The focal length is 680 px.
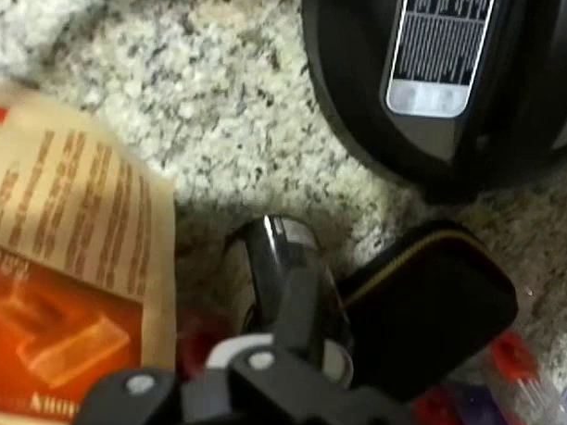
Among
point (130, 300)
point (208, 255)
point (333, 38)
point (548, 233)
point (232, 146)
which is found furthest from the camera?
point (548, 233)

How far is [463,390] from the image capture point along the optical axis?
0.514 meters

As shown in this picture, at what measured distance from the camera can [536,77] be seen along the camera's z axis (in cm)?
31.5

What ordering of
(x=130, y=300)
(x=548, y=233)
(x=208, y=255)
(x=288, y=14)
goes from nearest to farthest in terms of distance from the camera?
1. (x=130, y=300)
2. (x=288, y=14)
3. (x=208, y=255)
4. (x=548, y=233)

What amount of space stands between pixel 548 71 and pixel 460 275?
16.7 cm

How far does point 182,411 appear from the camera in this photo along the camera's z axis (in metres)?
0.111

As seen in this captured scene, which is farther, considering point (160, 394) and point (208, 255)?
point (208, 255)

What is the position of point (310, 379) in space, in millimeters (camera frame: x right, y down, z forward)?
(5, 27, 110)

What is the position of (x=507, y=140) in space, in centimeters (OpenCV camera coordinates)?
(11.8, -3.8, 34.7)

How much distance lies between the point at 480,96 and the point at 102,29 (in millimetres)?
202

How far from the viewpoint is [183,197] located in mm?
430

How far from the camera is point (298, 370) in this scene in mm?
113

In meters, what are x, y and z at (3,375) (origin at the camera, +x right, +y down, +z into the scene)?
(-0.100, 0.060, 0.264)

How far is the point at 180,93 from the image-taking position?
0.394 meters

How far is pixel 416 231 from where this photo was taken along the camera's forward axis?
1.509 feet

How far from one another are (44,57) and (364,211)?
8.24 inches

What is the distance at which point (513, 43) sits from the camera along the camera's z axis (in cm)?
33.7

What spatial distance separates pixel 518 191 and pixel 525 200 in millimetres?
12

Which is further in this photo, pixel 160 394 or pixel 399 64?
pixel 399 64

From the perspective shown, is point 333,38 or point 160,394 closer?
point 160,394

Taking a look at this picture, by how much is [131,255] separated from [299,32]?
15.2 cm

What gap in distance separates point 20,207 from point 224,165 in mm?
131

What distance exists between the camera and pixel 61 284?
0.307 m
